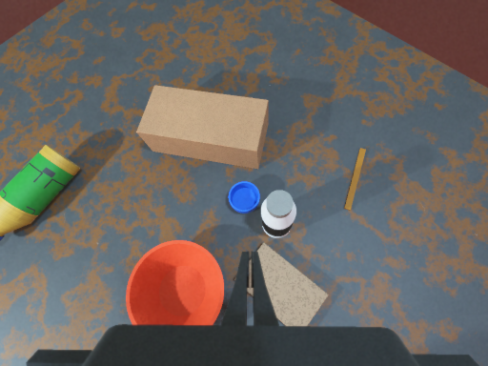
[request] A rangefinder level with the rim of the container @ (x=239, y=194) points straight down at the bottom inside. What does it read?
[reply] 1.8 centimetres
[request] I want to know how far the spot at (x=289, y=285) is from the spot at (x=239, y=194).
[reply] 14.8 centimetres
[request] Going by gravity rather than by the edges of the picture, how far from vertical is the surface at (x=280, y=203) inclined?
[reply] 90°
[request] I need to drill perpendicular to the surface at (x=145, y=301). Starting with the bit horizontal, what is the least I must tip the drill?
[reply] 39°
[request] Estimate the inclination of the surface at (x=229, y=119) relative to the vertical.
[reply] 90°
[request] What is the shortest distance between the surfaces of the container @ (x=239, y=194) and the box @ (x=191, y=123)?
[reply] 3.2 centimetres
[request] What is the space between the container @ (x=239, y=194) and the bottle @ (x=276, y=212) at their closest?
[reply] 1.5 centimetres
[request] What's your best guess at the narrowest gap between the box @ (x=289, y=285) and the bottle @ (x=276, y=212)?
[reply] 1.4 centimetres
